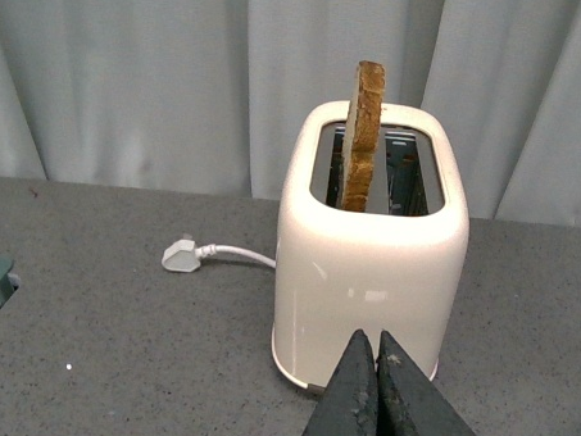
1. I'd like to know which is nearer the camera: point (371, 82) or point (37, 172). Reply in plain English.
Point (371, 82) is closer.
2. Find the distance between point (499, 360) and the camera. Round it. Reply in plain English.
Point (499, 360) sits about 43 cm away.
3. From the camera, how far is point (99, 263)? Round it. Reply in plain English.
Close to 54 cm.
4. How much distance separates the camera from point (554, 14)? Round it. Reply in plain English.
50 cm, roughly.
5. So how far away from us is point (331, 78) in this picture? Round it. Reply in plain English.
Looks like 56 cm.
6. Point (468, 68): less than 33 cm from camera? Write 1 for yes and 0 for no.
0
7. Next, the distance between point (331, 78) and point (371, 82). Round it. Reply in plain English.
Straight line: 26 cm.
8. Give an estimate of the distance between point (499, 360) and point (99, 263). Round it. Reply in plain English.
My estimate is 40 cm.
